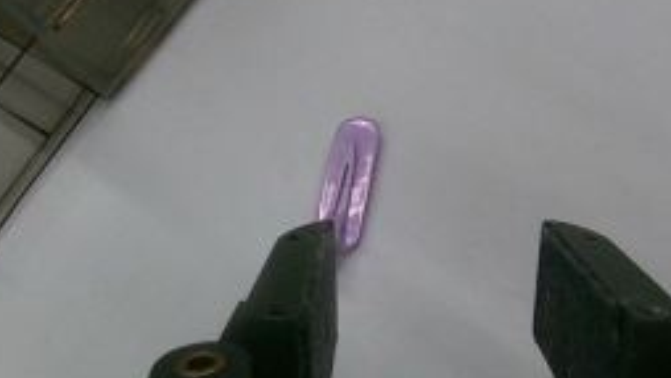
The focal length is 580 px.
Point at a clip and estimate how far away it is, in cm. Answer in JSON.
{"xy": [350, 183], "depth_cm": 18.0}
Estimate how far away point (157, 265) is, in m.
0.184
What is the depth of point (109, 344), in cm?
17.8
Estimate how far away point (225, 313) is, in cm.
17.5
